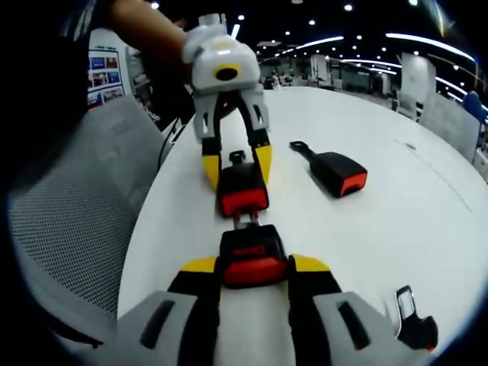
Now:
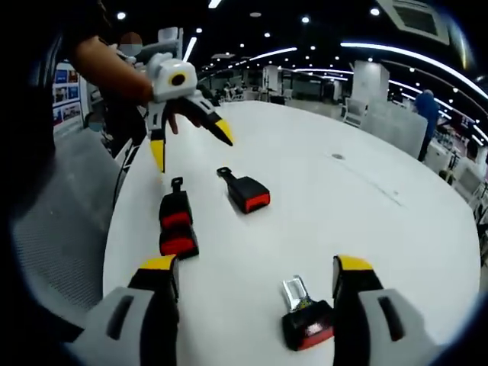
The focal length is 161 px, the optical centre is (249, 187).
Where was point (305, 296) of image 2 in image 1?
[413, 313]
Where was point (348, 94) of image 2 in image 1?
[398, 88]
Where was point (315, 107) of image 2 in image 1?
[365, 99]
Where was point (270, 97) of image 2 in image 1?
[320, 87]
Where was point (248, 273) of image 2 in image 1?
[350, 283]
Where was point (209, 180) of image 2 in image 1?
[281, 153]
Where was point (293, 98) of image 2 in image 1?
[343, 89]
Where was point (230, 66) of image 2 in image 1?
[277, 54]
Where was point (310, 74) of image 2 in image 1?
[358, 65]
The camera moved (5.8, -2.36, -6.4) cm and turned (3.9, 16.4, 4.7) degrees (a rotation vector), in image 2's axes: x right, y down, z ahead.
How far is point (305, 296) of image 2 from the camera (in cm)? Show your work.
Match in image 1: (413, 313)
Lens distortion: too large to triangulate
Estimated depth ≈ 13.2 cm
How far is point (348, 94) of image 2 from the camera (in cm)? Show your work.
Match in image 1: (398, 88)
Lens distortion: too large to triangulate
Estimated depth ≈ 398.3 cm
